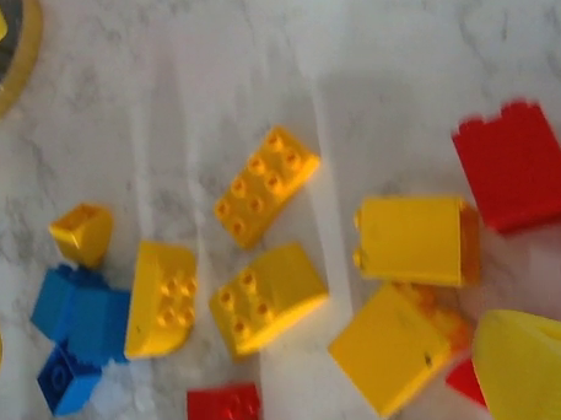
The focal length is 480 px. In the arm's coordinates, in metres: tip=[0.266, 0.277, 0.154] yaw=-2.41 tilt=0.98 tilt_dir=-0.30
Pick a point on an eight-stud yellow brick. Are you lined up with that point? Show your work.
Eight-stud yellow brick: at (281, 166)
Going straight down, the gripper lands at: (424, 331)
Error right in the image ≈ -0.070 m
Error up in the image ≈ 0.082 m
Image right, in the arm's axes = (cos(yaw), sin(yaw)) = (cos(-2.41), sin(-2.41)) = (-0.744, -0.668)
Image up, in the arm's axes = (-sin(yaw), cos(yaw)) = (0.668, -0.744)
Move = error right × image right + error up × image up = -0.070 × (-0.744, -0.668) + 0.082 × (0.668, -0.744) = (0.107, -0.014) m
Target = tip + move = (0.266, 0.277) + (0.107, -0.014) = (0.373, 0.263) m
Distance to move = √(0.107² + (-0.014)²) = 0.108 m
Lined up (within 0.02 m)? 0.108 ≥ 0.02, so no
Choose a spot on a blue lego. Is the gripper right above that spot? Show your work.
Blue lego: at (69, 381)
Going straight down, the gripper lands at: (424, 331)
Error right in the image ≈ -0.226 m
Error up in the image ≈ -0.031 m
Image right, in the arm's axes = (cos(yaw), sin(yaw)) = (cos(-2.41), sin(-2.41)) = (-0.744, -0.668)
Image up, in the arm's axes = (-sin(yaw), cos(yaw)) = (0.668, -0.744)
Move = error right × image right + error up × image up = -0.226 × (-0.744, -0.668) + (-0.031) × (0.668, -0.744) = (0.147, 0.174) m
Target = tip + move = (0.266, 0.277) + (0.147, 0.174) = (0.413, 0.451) m
Distance to move = √(0.147² + 0.174²) = 0.228 m
Lined up (within 0.02 m)? 0.228 ≥ 0.02, so no
